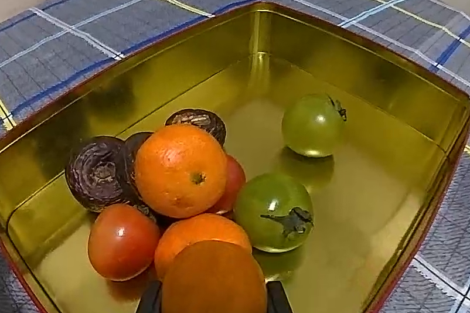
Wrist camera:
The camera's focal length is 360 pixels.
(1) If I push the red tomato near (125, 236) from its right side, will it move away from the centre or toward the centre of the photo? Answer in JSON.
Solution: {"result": "away from the centre"}
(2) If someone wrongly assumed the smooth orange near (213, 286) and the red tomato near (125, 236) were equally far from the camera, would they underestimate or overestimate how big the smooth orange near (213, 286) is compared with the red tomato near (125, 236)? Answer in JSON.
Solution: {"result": "overestimate"}
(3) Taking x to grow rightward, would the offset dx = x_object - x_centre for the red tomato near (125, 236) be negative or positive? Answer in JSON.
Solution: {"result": "negative"}
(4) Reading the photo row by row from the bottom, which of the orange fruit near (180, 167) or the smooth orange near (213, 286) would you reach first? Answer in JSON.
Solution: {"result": "the smooth orange"}
